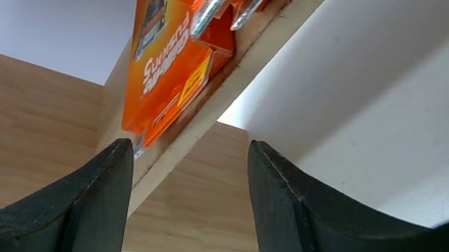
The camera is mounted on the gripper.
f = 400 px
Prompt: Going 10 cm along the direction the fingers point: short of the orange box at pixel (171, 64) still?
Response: No

